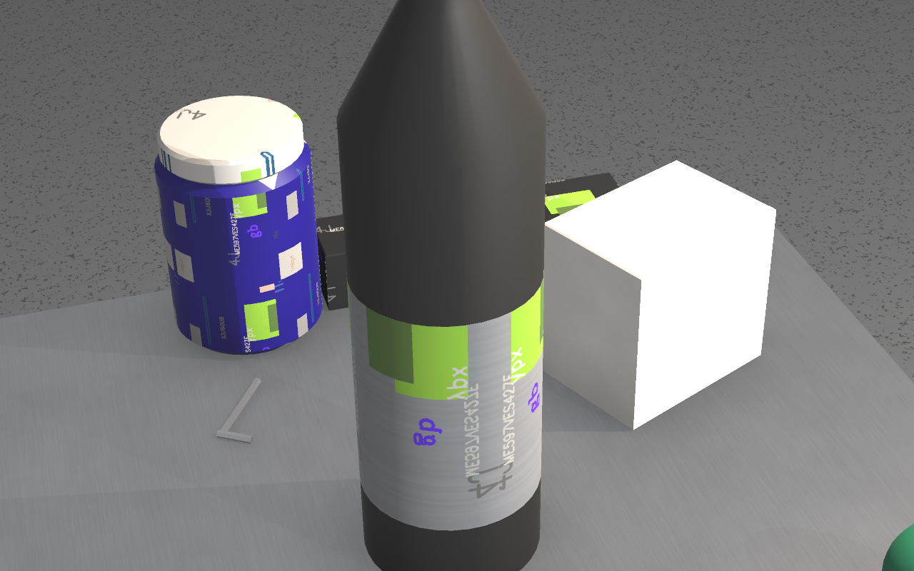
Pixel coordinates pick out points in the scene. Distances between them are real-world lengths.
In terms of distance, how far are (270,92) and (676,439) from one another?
7.306ft

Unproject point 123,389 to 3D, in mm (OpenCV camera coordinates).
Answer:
(-187, 58, 909)

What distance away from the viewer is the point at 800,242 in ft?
8.307

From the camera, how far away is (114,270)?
2499 mm

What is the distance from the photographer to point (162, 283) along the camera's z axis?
2.466 metres

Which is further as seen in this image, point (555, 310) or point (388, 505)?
point (555, 310)

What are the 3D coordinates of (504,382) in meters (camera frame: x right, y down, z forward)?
(0.021, 0.043, 0.711)

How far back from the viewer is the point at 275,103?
0.918 m

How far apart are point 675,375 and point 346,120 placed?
0.291m

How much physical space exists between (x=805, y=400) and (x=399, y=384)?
284mm

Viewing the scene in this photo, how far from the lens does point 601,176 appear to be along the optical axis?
3.348ft

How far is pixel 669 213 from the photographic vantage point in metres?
0.868

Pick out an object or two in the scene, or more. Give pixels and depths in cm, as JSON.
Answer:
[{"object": "hex key", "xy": [235, 415], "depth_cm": 88.2}]

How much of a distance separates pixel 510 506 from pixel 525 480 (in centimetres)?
1.4

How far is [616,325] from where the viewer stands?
33.31 inches

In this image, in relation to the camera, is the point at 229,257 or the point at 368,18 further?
the point at 368,18

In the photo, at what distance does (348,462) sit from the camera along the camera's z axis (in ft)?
2.794
